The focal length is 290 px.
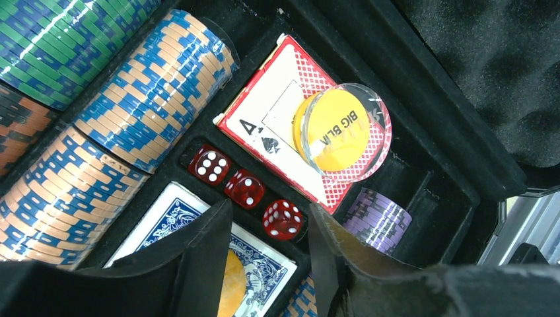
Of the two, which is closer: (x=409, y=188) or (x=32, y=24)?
(x=32, y=24)

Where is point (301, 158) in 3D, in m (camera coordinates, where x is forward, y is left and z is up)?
(0.168, -0.011, 0.001)

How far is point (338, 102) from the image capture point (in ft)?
0.541

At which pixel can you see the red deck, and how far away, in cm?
(264, 98), 15.7 cm

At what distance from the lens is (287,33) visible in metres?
0.160

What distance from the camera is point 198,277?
88 millimetres

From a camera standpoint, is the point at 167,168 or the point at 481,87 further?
the point at 481,87

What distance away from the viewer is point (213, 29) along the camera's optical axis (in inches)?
5.09

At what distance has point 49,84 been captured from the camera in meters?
0.110

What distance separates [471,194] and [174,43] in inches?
8.60

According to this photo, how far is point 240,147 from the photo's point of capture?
0.161 meters

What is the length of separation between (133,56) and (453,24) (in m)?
0.166

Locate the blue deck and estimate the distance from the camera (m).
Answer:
(168,221), 0.145 m

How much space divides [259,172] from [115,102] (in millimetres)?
82

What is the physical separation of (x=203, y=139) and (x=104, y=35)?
62mm

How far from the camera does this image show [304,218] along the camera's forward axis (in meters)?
0.181

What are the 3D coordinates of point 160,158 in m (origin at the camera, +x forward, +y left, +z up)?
(0.133, 0.057, 0.000)

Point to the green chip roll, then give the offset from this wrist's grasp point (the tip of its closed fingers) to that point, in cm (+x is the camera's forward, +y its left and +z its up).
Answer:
(60,39), offset (-4.1, 7.8, 7.0)

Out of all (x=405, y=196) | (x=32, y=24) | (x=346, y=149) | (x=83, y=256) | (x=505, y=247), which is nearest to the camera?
(x=32, y=24)

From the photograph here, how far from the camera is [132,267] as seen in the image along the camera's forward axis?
0.066 m

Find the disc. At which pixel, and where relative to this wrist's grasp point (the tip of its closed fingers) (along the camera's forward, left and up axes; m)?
[340,133], offset (0.019, -0.041, 0.040)
